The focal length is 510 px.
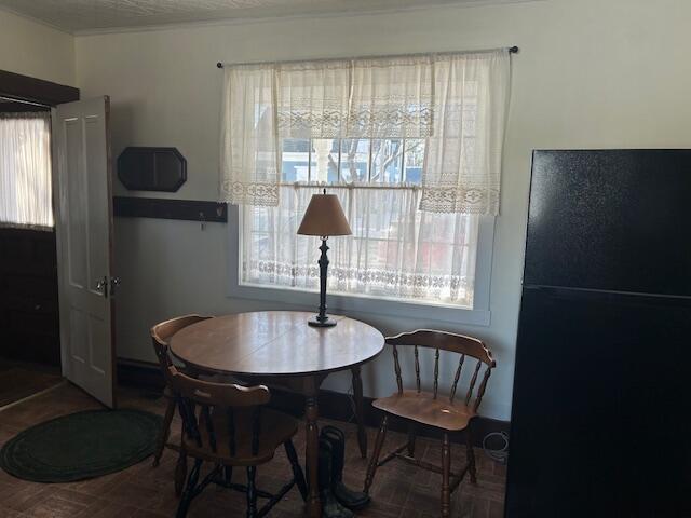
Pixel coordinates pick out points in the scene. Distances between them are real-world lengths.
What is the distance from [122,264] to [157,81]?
1.33 m

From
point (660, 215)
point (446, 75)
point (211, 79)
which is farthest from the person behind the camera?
point (211, 79)

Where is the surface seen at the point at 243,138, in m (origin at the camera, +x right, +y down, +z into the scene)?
(-0.64, -0.76, 3.21)

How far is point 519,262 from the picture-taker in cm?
282

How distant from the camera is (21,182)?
4055 millimetres

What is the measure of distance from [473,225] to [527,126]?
0.59 meters

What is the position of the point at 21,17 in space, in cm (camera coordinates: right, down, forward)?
(-204, -152, 322)

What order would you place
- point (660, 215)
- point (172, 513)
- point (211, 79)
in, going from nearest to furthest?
1. point (660, 215)
2. point (172, 513)
3. point (211, 79)

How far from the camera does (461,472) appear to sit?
2424 millimetres

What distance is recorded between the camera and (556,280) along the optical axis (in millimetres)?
1856

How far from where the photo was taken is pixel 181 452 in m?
2.22

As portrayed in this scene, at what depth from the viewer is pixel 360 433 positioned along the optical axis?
2.88 m

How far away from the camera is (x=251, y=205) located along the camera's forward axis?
3.29 metres

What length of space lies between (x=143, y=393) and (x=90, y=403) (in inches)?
13.2

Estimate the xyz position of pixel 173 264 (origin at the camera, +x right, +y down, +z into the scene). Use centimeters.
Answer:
(-121, 4, 359)

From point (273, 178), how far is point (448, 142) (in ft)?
3.54

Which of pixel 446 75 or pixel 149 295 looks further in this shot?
pixel 149 295

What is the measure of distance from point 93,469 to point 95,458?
123mm

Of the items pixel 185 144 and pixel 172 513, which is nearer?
pixel 172 513

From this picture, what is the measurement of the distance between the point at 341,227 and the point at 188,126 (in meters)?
1.48

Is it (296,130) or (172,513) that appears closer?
(172,513)

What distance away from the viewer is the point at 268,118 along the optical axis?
124 inches

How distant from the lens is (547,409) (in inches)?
75.9
